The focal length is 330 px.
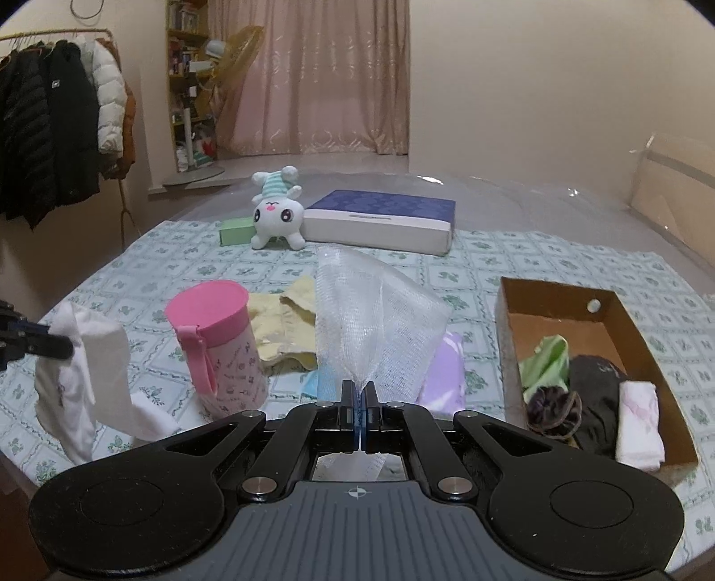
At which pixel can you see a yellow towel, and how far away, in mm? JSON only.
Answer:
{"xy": [282, 331], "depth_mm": 481}

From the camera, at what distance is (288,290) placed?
50.5 cm

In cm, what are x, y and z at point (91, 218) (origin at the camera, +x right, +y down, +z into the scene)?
(-135.9, -45.8, 126.9)

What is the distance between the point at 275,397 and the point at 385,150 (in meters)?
2.022

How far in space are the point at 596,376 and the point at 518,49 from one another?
1.494 metres

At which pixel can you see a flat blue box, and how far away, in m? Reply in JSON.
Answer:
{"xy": [380, 219], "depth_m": 0.725}

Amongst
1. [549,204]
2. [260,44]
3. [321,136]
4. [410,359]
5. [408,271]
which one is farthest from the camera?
[321,136]

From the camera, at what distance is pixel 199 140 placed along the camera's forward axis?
1.970 metres

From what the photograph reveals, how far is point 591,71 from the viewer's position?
983 millimetres

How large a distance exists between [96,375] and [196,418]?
6.54 inches

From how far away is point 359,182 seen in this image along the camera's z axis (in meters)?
1.238

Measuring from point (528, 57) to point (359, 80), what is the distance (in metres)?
1.178

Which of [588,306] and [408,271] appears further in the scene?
[408,271]

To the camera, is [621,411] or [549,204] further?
[549,204]

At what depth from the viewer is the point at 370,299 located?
0.573 ft

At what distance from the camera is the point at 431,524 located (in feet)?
0.165

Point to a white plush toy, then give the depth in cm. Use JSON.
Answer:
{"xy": [277, 215], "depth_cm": 70.2}

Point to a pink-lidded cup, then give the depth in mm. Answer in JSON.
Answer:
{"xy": [219, 344], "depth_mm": 308}

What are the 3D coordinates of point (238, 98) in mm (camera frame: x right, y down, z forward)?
(-853, -1518, 1962)

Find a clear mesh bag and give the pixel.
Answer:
(371,322)

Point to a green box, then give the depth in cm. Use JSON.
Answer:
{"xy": [237, 230], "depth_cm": 77.1}

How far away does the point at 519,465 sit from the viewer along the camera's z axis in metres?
0.061

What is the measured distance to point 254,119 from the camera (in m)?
2.060
